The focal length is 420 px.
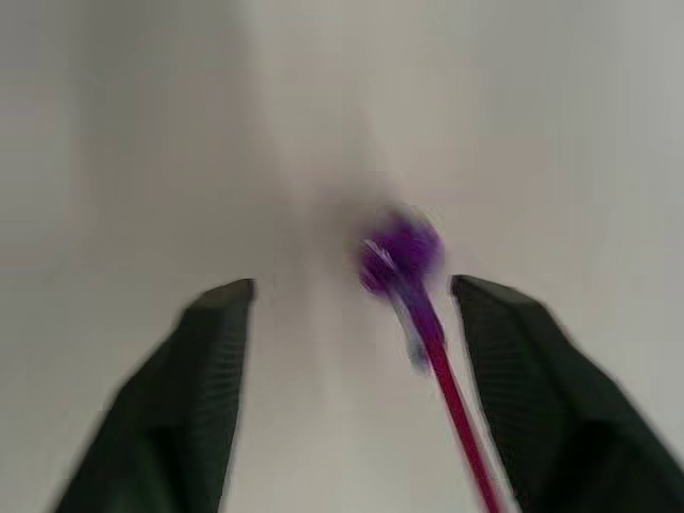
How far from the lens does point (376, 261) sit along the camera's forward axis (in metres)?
0.116

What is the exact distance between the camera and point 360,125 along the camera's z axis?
0.430ft

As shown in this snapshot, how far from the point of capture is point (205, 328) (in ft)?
0.238

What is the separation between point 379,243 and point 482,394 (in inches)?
1.92

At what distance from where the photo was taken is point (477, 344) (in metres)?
0.090

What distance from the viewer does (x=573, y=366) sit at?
6.5 cm

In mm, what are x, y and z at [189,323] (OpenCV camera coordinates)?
(-26, 12, 73)

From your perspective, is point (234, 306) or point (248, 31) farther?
point (248, 31)

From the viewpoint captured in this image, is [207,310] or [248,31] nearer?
[207,310]

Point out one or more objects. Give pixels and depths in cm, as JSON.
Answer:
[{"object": "purple lollipop", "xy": [402, 254], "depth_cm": 11.5}]

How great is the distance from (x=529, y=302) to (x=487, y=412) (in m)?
0.024

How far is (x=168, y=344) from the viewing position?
7.0cm

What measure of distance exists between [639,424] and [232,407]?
0.221 ft

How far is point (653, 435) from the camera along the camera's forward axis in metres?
0.062

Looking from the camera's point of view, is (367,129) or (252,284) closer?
(252,284)

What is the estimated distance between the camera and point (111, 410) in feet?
0.216

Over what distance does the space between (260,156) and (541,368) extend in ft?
0.307

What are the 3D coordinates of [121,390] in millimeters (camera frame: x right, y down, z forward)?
(-35, 22, 67)
